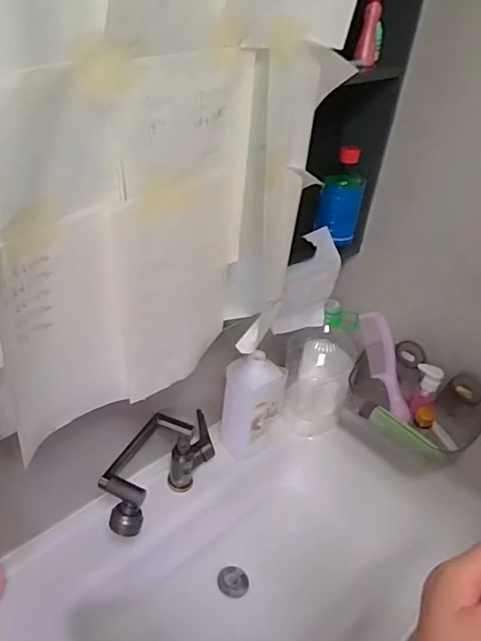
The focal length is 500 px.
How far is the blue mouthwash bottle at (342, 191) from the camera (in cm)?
85.5
